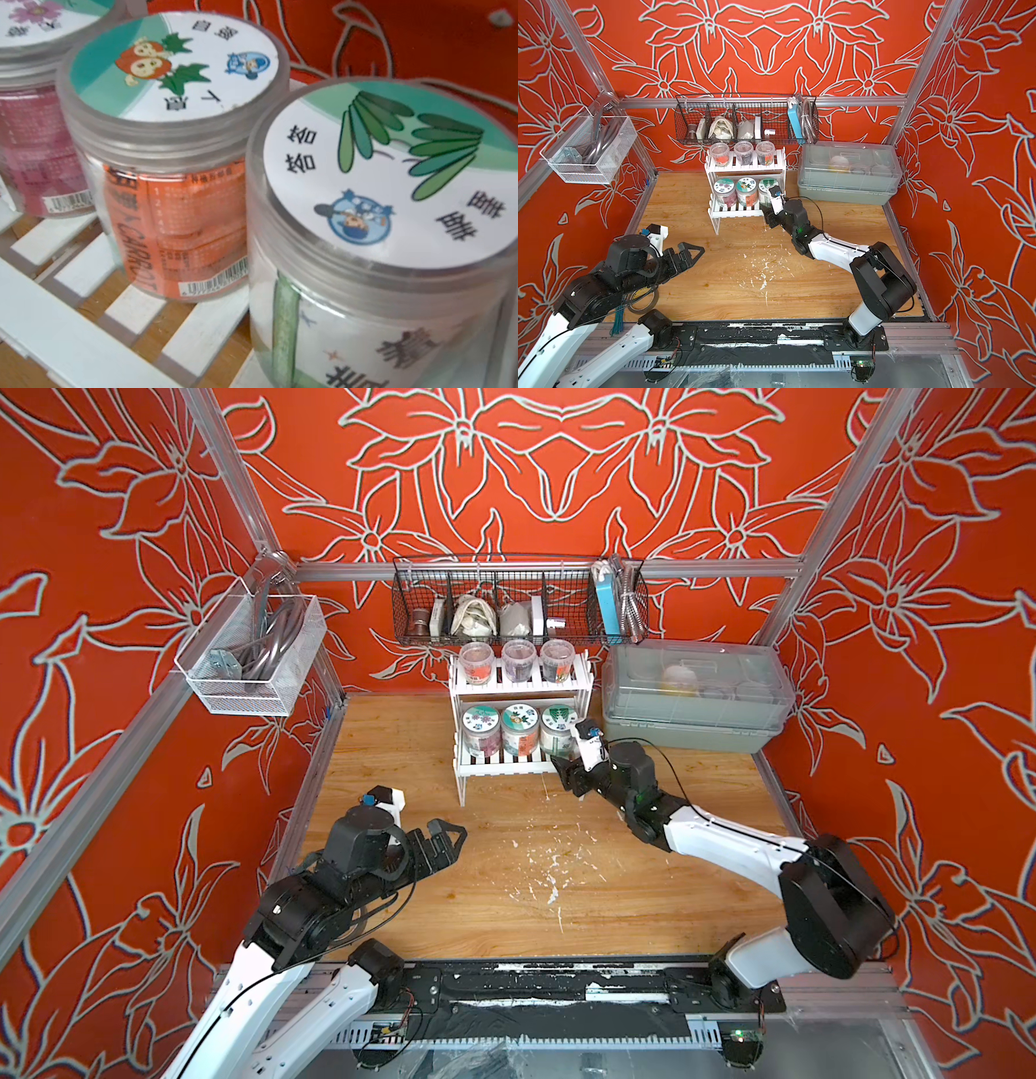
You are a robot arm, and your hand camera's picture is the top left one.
The white shelf at 35,286 lies at roughly 18.7 cm from the camera.
The camera depth at pixel 237,129 is 14.1 cm.
From the lens, the seed container at 390,204 is about 11.5 cm away.
Looking at pixel 450,21 and pixel 175,176, the one further back is pixel 450,21.
